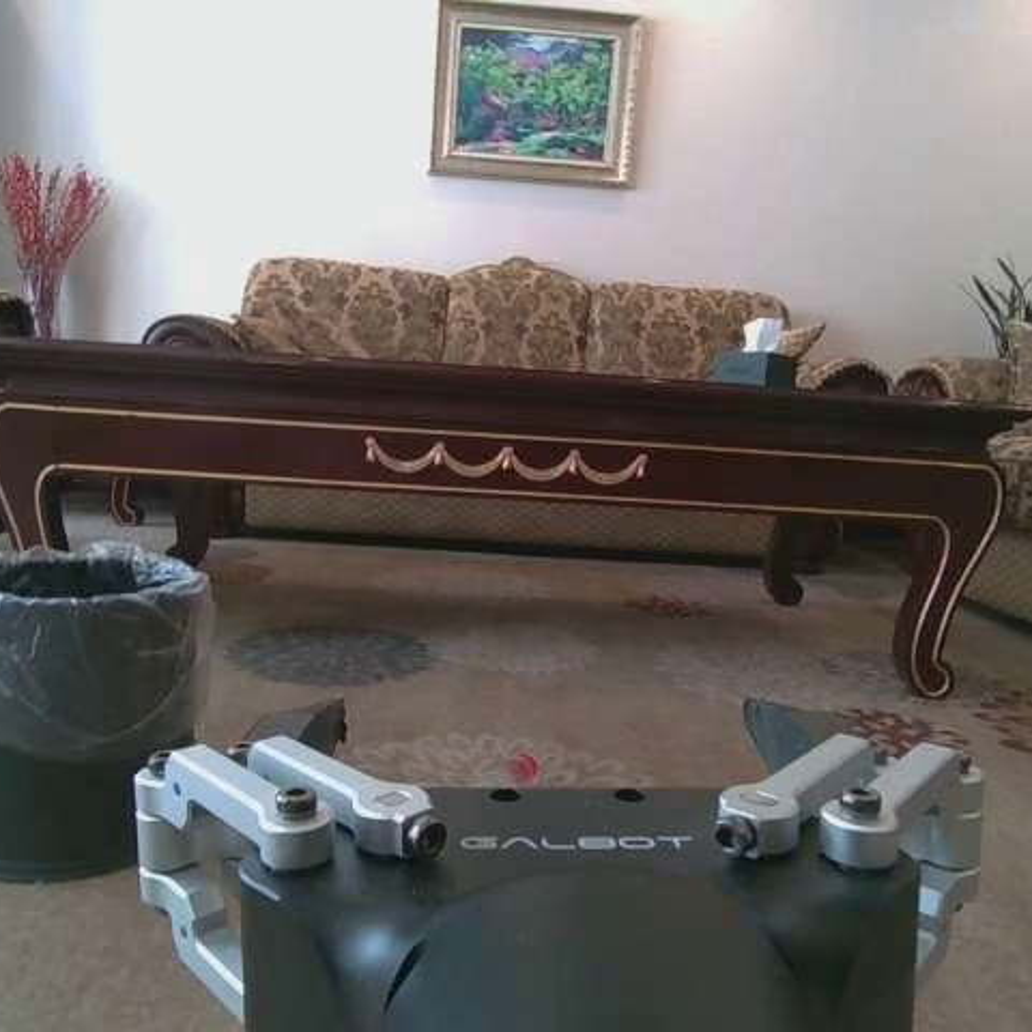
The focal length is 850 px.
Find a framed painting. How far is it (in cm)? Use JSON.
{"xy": [532, 80], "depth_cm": 325.5}
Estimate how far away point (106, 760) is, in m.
0.758
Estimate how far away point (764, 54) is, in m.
3.270
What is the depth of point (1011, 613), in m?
1.976
